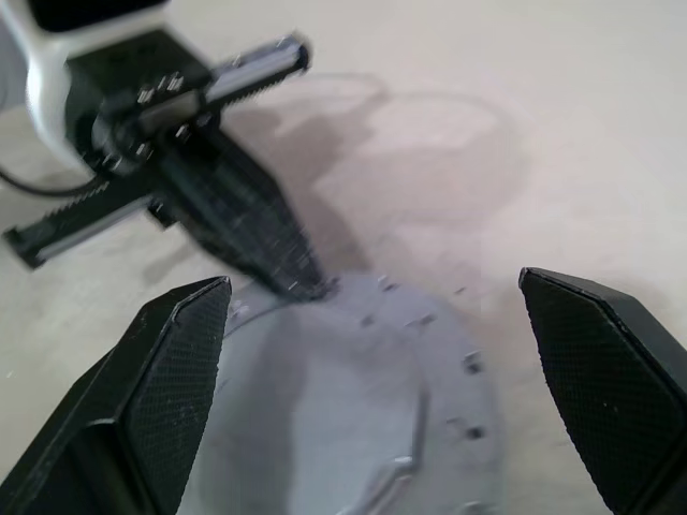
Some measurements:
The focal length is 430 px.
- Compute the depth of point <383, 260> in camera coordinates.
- About 0.177 m.
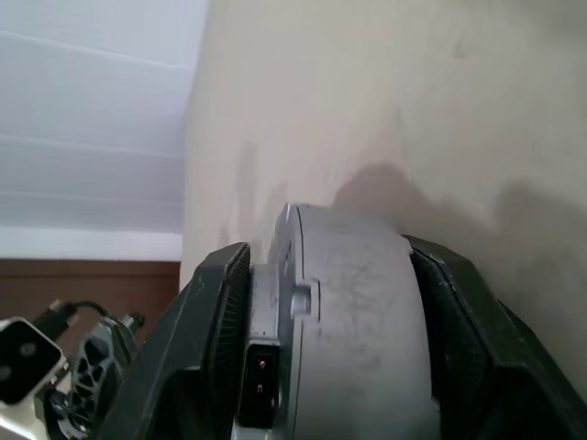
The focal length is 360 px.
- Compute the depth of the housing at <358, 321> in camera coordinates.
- About 0.066 m.
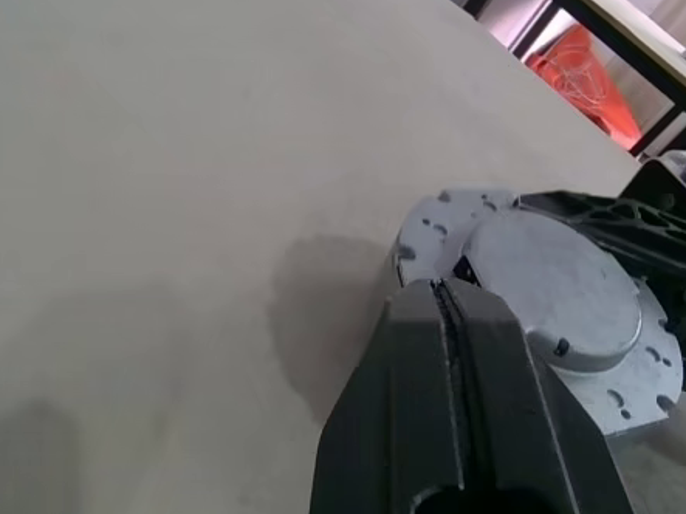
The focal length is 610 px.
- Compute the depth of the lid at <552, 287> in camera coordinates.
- About 0.157 m.
